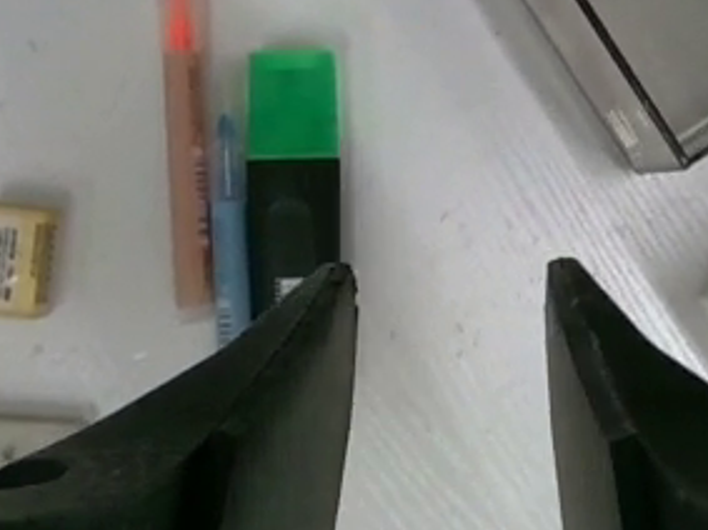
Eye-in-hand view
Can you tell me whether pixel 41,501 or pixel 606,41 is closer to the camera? pixel 41,501
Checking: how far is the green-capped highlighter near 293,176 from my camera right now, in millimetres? 291 mm
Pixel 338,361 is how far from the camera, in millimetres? 133 mm
